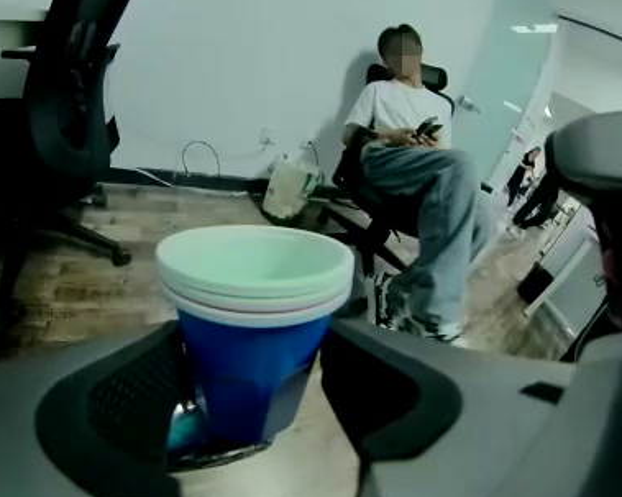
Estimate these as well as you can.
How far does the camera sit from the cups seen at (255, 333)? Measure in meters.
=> 0.068 m
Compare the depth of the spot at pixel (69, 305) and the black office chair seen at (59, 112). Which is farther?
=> The spot at pixel (69, 305)
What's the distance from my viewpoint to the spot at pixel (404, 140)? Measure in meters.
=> 0.870 m
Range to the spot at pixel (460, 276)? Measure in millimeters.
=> 682 mm
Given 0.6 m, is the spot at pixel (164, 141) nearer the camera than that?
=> No
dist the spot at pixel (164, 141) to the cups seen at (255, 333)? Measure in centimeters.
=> 120.0 cm
